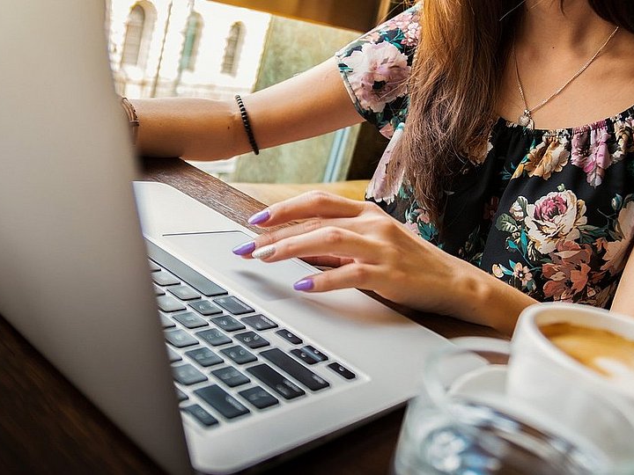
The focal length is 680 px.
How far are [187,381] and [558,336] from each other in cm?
19

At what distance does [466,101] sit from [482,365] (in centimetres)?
75

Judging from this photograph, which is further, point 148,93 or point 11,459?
point 148,93

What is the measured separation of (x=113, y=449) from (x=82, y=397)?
4 cm

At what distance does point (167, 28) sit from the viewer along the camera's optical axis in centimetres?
296

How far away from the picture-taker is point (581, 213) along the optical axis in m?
0.92

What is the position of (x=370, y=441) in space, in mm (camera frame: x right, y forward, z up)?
(30, 385, -115)

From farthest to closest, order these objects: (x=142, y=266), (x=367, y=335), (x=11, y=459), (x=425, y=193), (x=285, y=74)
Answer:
(x=285, y=74) → (x=425, y=193) → (x=367, y=335) → (x=11, y=459) → (x=142, y=266)

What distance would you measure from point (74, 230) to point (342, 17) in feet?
7.24

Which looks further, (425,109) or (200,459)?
(425,109)

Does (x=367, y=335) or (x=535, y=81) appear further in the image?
(x=535, y=81)

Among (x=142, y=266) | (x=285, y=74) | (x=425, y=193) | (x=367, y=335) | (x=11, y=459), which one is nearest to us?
(x=142, y=266)

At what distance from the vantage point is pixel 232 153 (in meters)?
1.06

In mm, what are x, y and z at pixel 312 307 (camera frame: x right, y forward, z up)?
(-4, 530, -54)

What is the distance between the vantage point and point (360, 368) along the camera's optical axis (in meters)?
0.45

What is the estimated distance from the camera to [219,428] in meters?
0.33

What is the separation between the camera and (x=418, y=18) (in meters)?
1.10

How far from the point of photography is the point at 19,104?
11.1 inches

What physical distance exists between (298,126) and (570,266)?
47 centimetres

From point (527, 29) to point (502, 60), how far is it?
6 cm

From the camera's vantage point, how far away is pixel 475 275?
674 millimetres

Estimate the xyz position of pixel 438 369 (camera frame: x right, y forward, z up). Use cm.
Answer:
(5, 28, -5)

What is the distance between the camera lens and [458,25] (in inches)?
39.4
